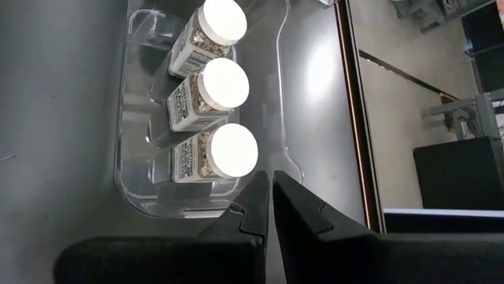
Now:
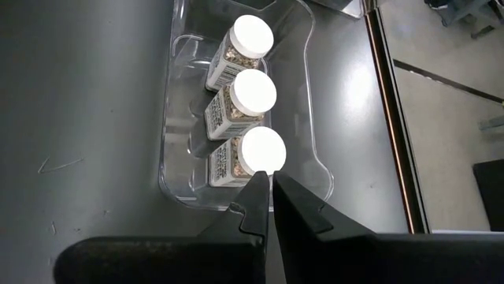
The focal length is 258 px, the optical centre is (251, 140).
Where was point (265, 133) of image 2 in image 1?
[237, 131]
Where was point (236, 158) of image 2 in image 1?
[204, 157]
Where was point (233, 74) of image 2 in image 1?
[200, 60]
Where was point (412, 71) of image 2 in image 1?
[368, 59]
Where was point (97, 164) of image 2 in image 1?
[35, 160]
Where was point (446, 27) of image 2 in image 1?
[400, 19]
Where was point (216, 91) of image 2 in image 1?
[180, 77]
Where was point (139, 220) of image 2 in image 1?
[91, 223]
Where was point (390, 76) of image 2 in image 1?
[355, 66]
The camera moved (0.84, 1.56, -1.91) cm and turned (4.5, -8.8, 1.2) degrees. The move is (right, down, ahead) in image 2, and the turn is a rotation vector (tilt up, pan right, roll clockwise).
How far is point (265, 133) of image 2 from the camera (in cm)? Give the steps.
Same point in image 1: (237, 131)
Lens distortion: small
With the camera's turn undone = (237, 131) rotated by (-4.5, 8.8, -1.2) degrees = (277, 151)
Disparity in y = 151 - 133 = 18 px
Pixels from centre = 151 - 140 = 11 px
Depth = (focal length * move down - pixels from centre * move ahead) / disparity = (258 * 1.56 - 11 * (-1.91)) / 18 = (402.48 - (-21.01)) / 18 = 423.49 / 18 = 23.5 cm
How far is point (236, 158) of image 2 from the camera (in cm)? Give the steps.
Same point in image 1: (204, 157)
Lens distortion: small
With the camera's turn undone = (204, 157) rotated by (-4.5, 8.8, -1.2) degrees = (245, 178)
Disparity in y = 178 - 158 = 20 px
Pixels from centre = 178 - 140 = 38 px
Depth = (focal length * move down - pixels from centre * move ahead) / disparity = (258 * 1.56 - 38 * (-1.91)) / 20 = (402.48 - (-72.58)) / 20 = 475.06 / 20 = 23.8 cm
